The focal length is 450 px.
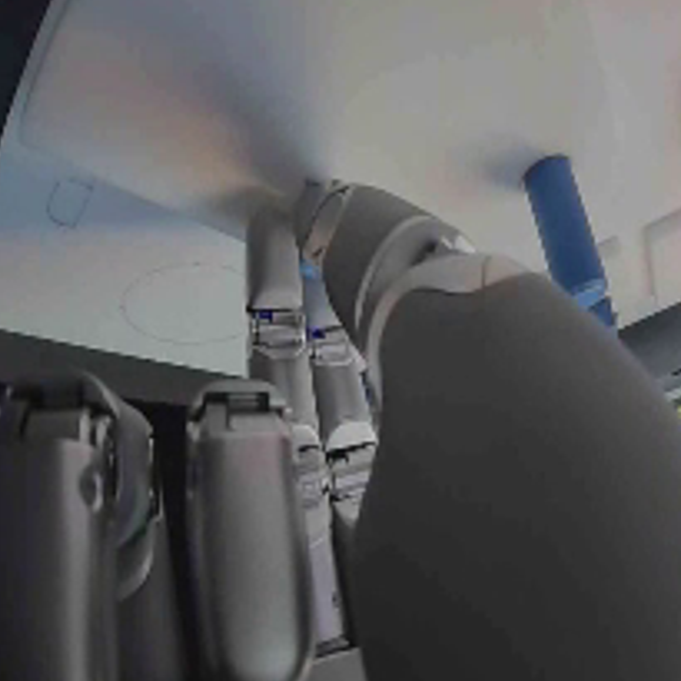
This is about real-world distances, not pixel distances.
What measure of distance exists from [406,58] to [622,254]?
0.546 feet

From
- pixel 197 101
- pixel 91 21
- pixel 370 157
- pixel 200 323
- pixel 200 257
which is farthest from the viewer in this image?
pixel 200 323

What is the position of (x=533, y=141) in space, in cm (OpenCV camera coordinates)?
(6.1, -5.3, 13.2)

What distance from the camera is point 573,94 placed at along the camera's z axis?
4.55 inches

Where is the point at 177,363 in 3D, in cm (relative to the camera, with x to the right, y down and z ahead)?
(-8.6, 0.9, 23.2)

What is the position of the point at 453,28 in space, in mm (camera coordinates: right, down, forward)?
(25, -61, 97)

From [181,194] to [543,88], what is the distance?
0.107 meters

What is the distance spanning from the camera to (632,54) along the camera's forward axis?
10.3 cm

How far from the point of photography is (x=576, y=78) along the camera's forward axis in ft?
0.361

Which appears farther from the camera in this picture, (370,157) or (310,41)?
(370,157)

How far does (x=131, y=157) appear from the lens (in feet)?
0.364

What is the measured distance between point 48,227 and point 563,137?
6.74 inches

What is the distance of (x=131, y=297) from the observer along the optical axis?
0.577 ft

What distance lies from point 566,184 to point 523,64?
34mm

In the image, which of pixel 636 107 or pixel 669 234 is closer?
pixel 636 107

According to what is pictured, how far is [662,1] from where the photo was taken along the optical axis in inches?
3.41

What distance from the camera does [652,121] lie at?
12.5 centimetres

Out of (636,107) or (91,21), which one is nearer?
(91,21)

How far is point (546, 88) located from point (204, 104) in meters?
0.093

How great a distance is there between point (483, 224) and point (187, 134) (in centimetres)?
11.2

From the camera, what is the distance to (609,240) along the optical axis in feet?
0.627

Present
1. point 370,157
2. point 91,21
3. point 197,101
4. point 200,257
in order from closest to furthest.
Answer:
point 91,21 → point 197,101 → point 370,157 → point 200,257

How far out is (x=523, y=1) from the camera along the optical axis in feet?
0.298
